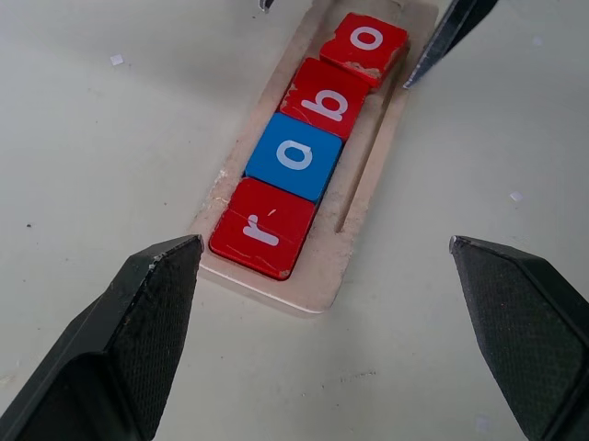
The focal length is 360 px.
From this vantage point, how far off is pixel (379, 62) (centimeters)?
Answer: 15.9 cm
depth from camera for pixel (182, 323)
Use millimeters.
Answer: 86 mm
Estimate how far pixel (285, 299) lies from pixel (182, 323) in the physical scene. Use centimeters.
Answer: 5.2 cm
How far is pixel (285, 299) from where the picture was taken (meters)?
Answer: 0.132 m
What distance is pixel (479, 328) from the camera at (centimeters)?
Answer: 8.6 cm
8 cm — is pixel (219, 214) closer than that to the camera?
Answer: no
